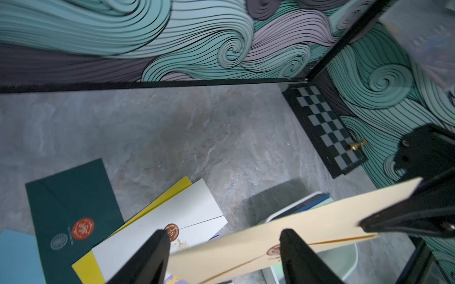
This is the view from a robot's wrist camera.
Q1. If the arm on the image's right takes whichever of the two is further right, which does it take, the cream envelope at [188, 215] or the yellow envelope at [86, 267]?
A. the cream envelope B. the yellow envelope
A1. A

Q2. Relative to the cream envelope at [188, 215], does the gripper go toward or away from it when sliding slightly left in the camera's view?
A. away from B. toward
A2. B

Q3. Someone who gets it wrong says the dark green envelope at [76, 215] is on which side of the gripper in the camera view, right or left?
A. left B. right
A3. B

